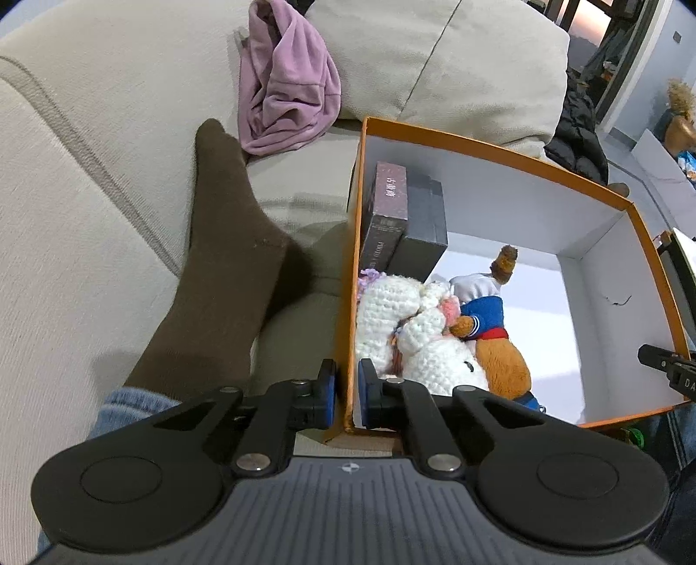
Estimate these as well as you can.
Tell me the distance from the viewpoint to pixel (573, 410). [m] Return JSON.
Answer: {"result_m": 0.243}
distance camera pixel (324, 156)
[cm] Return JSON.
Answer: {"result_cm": 37.6}
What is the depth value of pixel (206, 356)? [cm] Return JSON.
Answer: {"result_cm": 20.0}
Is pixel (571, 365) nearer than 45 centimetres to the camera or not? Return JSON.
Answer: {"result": true}
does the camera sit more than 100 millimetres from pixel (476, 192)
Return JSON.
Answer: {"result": true}
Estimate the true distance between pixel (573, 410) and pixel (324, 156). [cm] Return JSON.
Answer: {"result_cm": 39.5}
